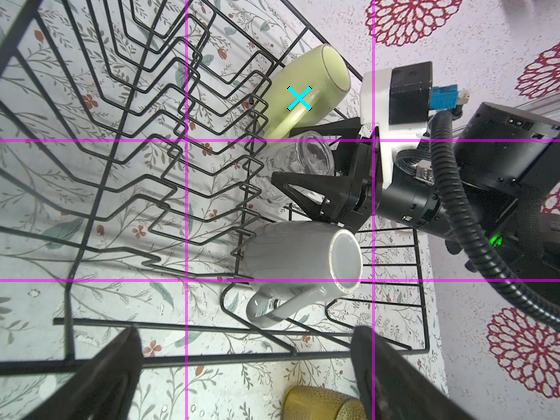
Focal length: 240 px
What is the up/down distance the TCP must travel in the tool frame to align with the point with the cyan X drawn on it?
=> up 6.3 centimeters
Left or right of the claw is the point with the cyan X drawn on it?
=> right
